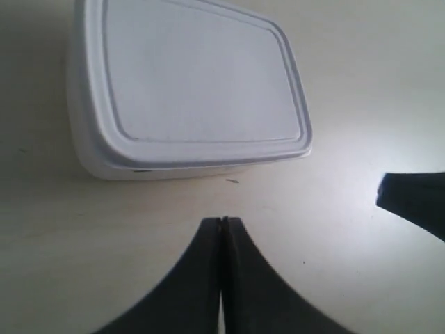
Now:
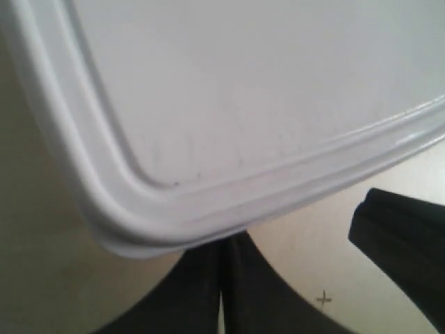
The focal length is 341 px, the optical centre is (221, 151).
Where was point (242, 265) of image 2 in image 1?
on the gripper
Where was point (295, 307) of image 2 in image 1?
on the gripper
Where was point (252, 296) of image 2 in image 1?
on the gripper
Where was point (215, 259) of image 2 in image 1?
on the gripper
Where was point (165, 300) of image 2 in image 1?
on the gripper
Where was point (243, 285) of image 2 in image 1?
on the gripper
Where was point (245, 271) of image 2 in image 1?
on the gripper
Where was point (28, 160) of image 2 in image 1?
out of view
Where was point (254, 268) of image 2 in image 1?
on the gripper
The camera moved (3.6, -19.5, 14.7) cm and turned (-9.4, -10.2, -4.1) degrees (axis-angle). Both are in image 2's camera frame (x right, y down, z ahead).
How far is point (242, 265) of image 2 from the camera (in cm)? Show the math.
In image 1: it moves with the camera, so can't triangulate
Depth: about 8.5 cm
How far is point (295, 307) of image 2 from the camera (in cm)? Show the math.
In image 1: it moves with the camera, so can't triangulate
Depth: about 6.8 cm
